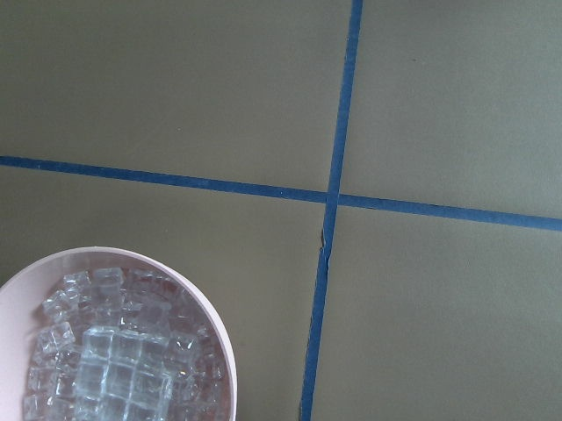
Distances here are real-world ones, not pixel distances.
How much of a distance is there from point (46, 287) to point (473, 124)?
0.39 meters

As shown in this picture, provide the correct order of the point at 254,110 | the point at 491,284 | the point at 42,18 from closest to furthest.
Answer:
the point at 491,284 < the point at 254,110 < the point at 42,18

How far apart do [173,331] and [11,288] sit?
121mm

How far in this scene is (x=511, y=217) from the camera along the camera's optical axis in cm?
35.0

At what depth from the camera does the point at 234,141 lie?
15.08 inches

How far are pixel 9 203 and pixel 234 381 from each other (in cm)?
29.9

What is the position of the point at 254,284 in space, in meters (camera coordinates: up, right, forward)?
(-0.068, -0.025, 0.368)

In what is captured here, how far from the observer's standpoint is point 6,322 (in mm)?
311

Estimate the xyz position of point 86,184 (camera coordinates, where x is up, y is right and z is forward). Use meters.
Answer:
(0.024, -0.191, 0.395)

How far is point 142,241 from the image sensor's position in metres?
0.38

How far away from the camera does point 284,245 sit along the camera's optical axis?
36.8 cm

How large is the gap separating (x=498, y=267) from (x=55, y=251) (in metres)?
0.41

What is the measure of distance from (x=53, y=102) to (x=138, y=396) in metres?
0.29

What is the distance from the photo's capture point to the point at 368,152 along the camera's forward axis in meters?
0.37

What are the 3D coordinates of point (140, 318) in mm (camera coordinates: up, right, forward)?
(-88, -113, 324)

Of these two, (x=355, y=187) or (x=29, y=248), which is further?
(x=29, y=248)

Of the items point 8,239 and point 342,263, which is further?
point 8,239

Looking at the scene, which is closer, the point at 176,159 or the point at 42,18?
the point at 176,159

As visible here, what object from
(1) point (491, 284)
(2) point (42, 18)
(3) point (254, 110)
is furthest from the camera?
(2) point (42, 18)

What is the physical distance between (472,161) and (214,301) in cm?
26.2

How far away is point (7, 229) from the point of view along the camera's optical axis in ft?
1.31

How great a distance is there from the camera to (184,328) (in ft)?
1.04

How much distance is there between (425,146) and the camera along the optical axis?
363 mm
